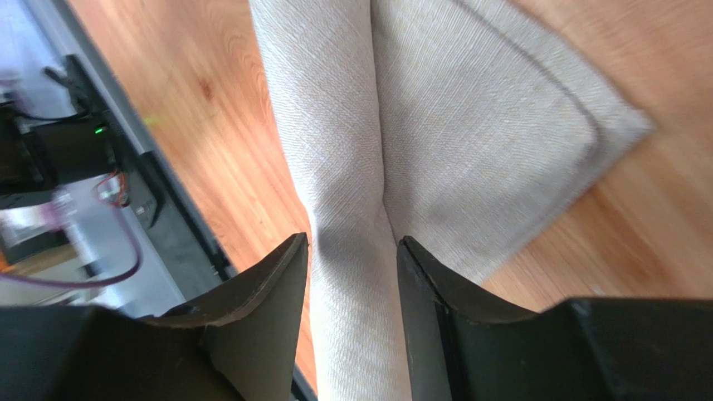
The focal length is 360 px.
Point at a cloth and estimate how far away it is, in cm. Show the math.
Position in the image: (454, 124)
Edges: (304, 204), (629, 147)
Apparent span = √((629 - 304)² + (204 - 147)²) = 330 px
Real span ≈ 12.1 cm
Distance = focal length × real span / apparent span = 360 × 12.1 / 330 = 13.2 cm
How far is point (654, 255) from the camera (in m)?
0.114
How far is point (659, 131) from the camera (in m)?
0.103
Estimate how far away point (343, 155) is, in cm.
15.5
